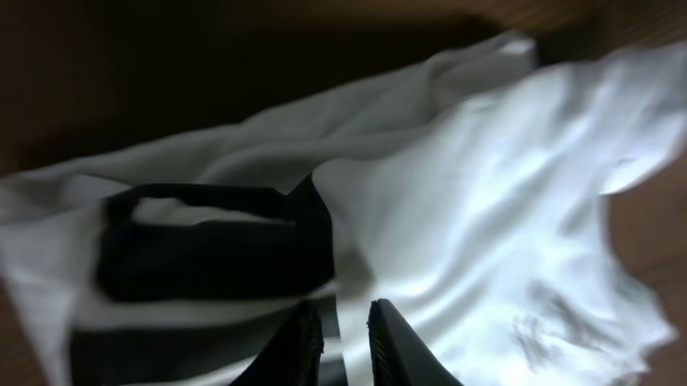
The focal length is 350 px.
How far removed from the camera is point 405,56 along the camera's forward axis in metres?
0.14

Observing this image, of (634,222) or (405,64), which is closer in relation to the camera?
(405,64)

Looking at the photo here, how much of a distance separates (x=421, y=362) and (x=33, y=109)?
15.2 centimetres

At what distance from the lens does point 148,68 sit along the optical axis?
0.13m

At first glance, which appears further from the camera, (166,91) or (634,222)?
(634,222)

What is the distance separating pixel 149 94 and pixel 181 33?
25mm

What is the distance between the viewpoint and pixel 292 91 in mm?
137

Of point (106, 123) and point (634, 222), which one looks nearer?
point (106, 123)

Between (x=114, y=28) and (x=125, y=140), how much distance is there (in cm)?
3.9

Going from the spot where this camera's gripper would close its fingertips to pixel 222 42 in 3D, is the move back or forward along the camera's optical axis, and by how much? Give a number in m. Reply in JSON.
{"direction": "forward", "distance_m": 0.033}

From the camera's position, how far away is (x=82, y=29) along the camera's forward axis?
11.9 cm

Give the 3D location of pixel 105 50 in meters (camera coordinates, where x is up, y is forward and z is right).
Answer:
(0.051, 0.122, -0.085)

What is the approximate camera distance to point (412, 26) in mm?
139

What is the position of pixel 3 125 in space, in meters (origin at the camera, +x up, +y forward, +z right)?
(0.024, 0.123, -0.122)

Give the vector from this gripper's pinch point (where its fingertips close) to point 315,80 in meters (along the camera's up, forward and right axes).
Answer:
(0.078, 0.043, -0.011)

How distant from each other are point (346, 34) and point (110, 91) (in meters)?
0.09

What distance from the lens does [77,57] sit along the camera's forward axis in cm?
12.1

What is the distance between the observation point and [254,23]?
12.8cm

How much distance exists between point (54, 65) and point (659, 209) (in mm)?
287

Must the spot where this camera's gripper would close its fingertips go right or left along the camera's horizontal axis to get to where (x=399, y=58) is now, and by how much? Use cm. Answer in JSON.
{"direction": "right", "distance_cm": 2.3}

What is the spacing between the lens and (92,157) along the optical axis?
0.13 meters

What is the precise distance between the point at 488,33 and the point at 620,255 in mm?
146

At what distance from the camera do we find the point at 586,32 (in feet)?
0.51

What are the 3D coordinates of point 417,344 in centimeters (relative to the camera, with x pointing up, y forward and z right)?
(-2.9, 6.8, 1.4)

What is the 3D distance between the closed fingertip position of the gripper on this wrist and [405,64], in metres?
0.10
